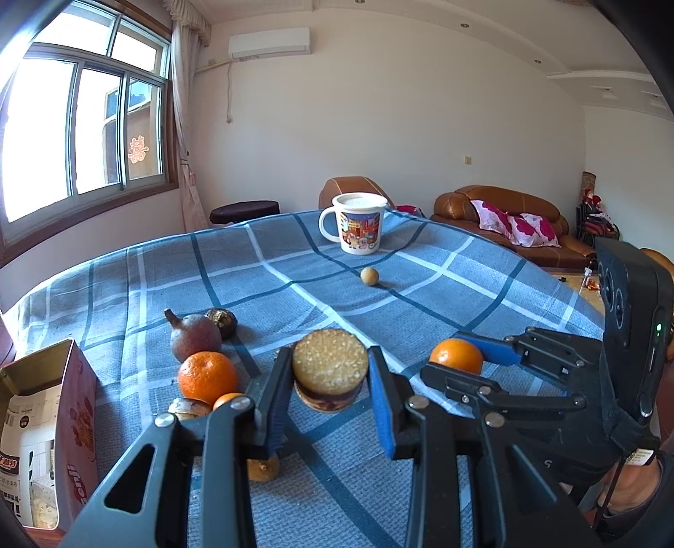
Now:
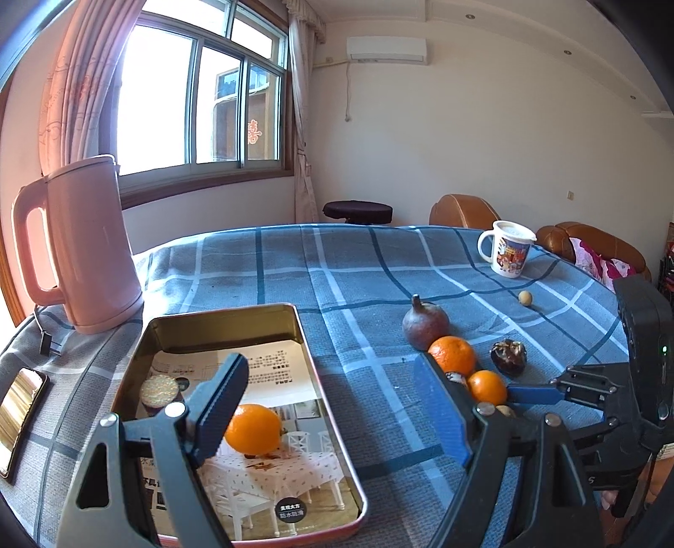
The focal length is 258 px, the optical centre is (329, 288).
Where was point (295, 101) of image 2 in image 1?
[175, 111]
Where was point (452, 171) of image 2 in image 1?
[338, 155]
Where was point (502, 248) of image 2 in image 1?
[344, 224]
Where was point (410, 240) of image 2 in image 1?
[236, 237]
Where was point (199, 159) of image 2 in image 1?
[82, 189]
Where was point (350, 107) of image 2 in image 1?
[231, 108]
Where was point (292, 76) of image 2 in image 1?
[172, 85]
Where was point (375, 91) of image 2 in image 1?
[256, 87]
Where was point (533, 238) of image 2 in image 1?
[386, 205]
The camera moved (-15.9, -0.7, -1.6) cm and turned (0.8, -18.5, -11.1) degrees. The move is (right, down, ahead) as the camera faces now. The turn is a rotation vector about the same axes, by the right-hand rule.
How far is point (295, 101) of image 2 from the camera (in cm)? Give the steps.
In image 1: (175, 111)
Lens distortion: too large to triangulate
Depth by eye ≈ 188.0 cm
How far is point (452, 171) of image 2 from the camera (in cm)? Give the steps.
In image 1: (338, 155)
Lens distortion: too large to triangulate
Depth by eye ≈ 210.3 cm
